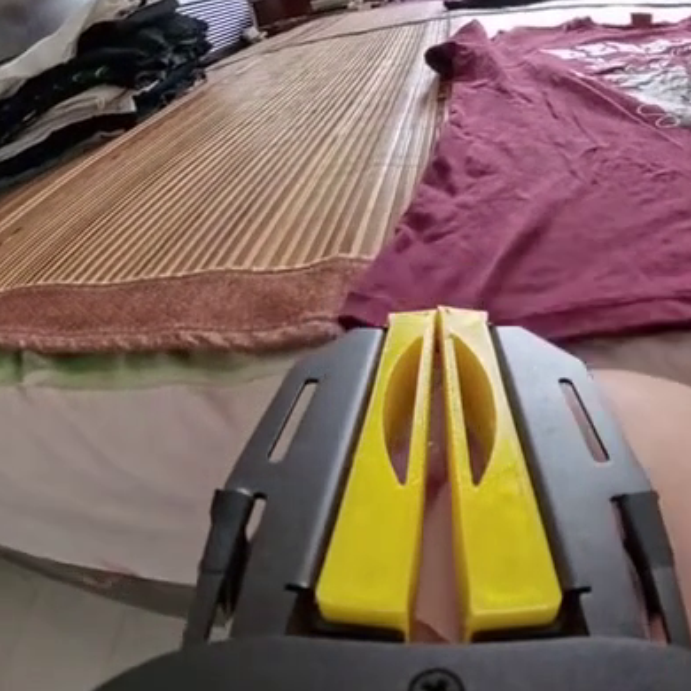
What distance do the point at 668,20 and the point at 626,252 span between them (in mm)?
909

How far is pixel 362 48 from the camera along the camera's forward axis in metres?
0.963

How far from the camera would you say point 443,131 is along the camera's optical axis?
437mm

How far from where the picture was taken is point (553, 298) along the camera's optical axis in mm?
233

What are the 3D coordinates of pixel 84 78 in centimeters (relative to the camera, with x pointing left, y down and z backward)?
(53.4, -50.4, -83.7)

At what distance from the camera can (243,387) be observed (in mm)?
278

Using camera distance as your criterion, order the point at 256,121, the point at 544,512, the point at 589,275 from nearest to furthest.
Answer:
the point at 544,512 → the point at 589,275 → the point at 256,121

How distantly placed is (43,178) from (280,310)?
2.722 feet

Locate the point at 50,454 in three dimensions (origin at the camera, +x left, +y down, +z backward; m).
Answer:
(0.209, 0.077, -0.320)

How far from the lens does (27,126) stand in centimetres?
92.0

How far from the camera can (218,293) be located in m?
0.318

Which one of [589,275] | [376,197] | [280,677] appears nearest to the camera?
[280,677]

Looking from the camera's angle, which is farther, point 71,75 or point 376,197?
point 71,75

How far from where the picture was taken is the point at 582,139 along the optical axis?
37.6 centimetres

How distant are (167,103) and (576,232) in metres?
1.038

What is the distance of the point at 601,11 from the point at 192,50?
3.157 feet

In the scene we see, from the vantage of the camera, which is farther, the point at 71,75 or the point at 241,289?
the point at 71,75

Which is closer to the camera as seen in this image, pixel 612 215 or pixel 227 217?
pixel 612 215

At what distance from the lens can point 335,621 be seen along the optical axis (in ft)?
0.218

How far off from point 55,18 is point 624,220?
5.577 feet

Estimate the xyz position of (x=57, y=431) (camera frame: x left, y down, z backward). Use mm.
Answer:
(198, 60, -315)

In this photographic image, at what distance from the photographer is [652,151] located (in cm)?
33.0

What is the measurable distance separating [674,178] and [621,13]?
87.6 cm
